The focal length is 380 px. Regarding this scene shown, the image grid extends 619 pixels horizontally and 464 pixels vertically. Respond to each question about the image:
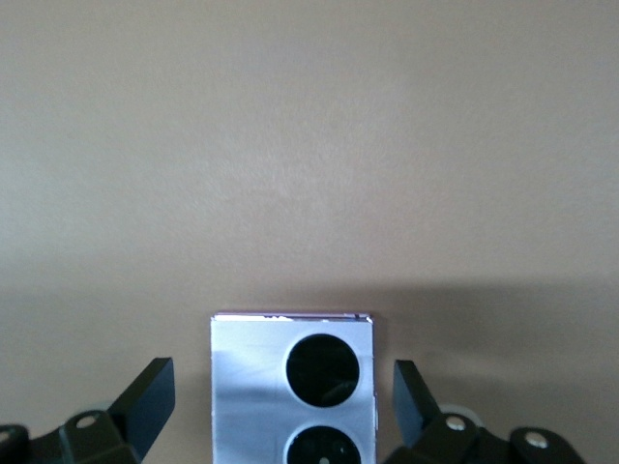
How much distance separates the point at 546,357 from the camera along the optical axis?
16.6 cm

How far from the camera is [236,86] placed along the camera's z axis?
188mm

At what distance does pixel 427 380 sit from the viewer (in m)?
0.172

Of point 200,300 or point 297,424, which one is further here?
point 200,300

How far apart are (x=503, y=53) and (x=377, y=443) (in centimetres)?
19.1

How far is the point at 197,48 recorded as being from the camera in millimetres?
192

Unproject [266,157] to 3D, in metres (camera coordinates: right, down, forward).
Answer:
(-0.022, -0.038, 0.185)

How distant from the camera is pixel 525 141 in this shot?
0.169 meters

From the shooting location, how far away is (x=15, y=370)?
0.200 m

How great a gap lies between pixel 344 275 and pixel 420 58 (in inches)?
4.31

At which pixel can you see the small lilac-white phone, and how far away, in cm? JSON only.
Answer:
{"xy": [290, 386], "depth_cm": 16.2}

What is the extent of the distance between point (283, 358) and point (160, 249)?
8.5 cm

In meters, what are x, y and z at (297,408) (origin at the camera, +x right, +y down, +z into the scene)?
(-0.006, 0.075, 0.161)

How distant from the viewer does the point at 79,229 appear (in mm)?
197

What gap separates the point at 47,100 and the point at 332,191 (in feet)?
0.539

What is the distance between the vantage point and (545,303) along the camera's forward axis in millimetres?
166
